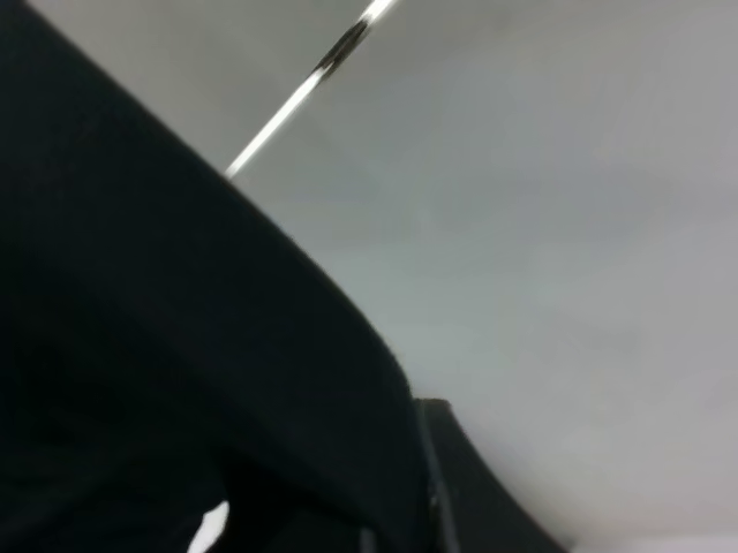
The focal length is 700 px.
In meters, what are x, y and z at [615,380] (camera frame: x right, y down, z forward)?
(0.159, 0.068, 0.461)

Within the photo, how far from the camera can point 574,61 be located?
305 millimetres

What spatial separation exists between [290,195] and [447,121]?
14.1 centimetres

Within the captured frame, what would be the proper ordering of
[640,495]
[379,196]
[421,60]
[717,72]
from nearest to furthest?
[717,72], [421,60], [379,196], [640,495]

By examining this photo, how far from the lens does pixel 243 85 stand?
411 mm

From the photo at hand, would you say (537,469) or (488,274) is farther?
(537,469)

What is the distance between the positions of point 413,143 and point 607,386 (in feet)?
0.704

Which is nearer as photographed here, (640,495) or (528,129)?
(528,129)

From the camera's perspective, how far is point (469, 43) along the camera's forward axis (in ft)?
1.064

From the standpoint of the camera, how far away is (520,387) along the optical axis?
512 millimetres

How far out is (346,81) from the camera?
374 mm

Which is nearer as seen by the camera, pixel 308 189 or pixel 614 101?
pixel 614 101

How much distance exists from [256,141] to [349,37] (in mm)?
112

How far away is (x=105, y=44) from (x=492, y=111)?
0.251 m

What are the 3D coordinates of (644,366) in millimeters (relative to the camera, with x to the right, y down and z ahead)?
(169, 56, 438)

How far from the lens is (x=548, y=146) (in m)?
0.346

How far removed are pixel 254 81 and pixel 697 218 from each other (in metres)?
0.247

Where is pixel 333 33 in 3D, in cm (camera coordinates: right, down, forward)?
(-1.9, -12.3, 35.8)

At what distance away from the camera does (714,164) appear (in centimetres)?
31.3

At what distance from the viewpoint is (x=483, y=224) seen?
40.7 cm

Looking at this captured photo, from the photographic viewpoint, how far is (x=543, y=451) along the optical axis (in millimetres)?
559

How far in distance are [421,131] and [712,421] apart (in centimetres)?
26.3

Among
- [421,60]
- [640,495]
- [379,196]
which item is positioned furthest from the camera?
[640,495]
